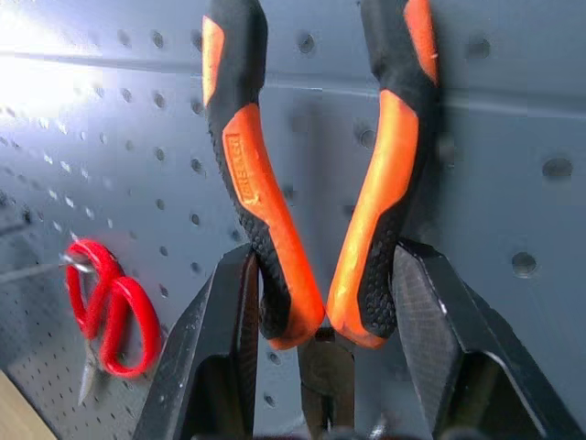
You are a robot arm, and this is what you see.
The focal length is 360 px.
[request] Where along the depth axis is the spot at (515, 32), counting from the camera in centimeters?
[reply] 8.0 cm
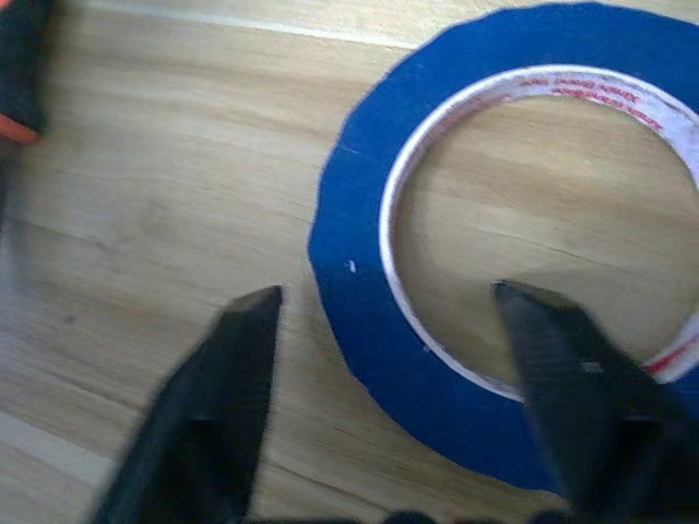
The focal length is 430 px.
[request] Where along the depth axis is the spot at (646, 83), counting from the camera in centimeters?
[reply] 10.5 cm
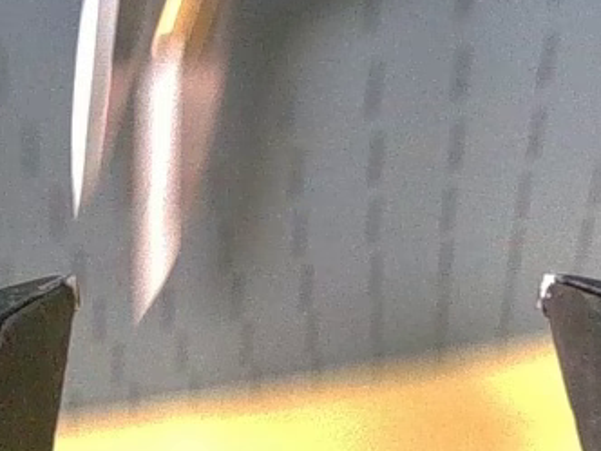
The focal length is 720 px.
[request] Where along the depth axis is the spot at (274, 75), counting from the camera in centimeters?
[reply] 19.3 cm
